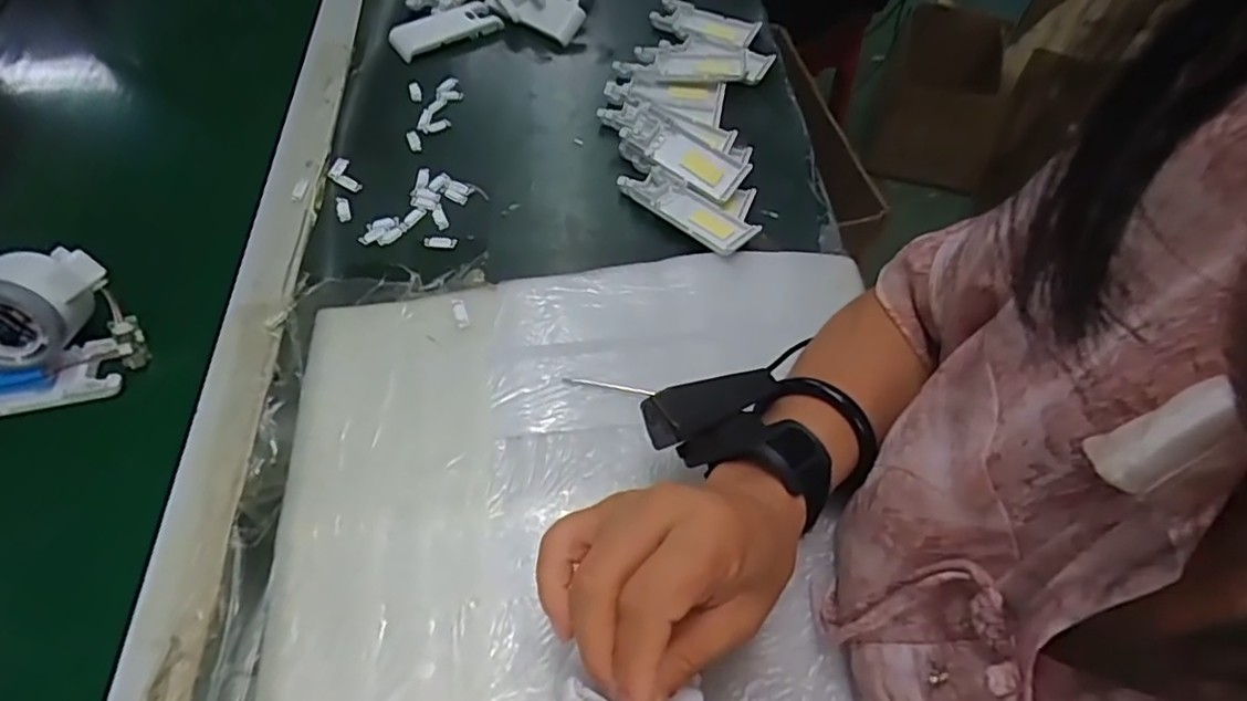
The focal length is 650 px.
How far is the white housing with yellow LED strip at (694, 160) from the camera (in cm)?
53.5
